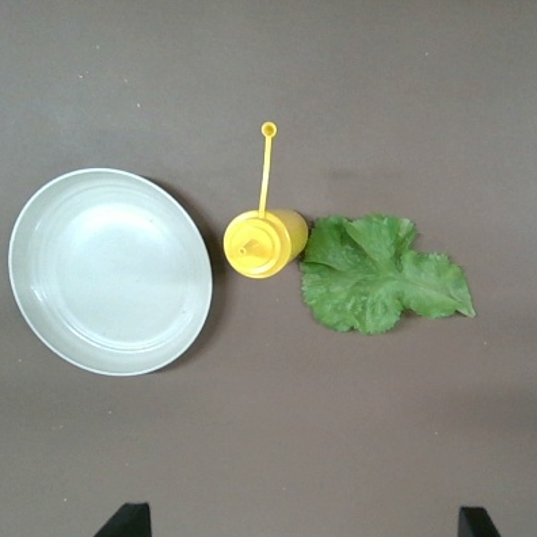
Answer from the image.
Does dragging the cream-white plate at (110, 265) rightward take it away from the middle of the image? No
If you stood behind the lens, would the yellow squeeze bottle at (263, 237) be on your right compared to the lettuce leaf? No
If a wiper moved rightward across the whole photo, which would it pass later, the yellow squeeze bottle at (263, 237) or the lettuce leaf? The lettuce leaf
